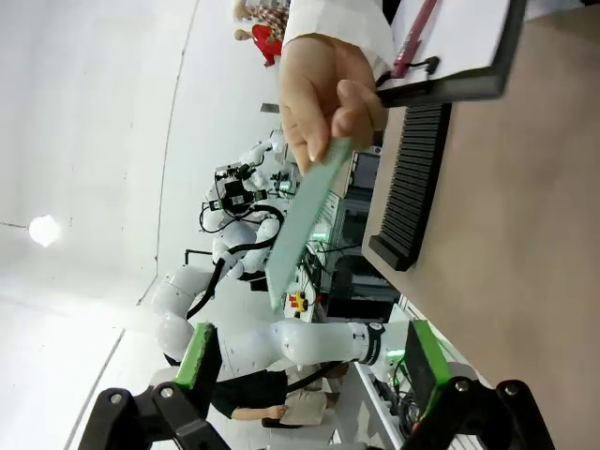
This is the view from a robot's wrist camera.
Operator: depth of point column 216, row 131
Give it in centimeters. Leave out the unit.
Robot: 469.1
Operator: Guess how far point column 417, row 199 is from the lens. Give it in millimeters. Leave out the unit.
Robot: 714
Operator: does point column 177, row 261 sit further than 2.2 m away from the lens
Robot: Yes.
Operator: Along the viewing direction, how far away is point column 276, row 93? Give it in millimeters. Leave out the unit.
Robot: 4667
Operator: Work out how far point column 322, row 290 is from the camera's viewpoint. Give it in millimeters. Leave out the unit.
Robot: 2045
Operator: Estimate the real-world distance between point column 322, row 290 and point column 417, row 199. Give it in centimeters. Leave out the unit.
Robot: 140.5
